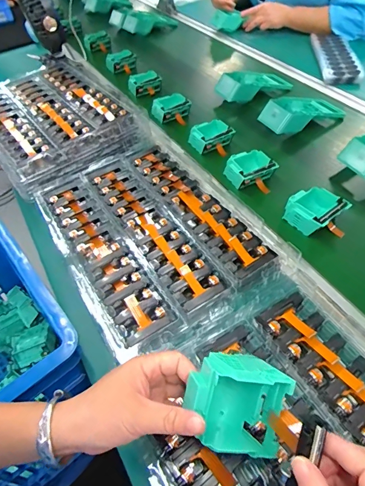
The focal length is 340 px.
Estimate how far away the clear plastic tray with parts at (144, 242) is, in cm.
53.9
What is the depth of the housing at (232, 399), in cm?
30.7
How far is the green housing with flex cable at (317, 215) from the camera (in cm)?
55.3
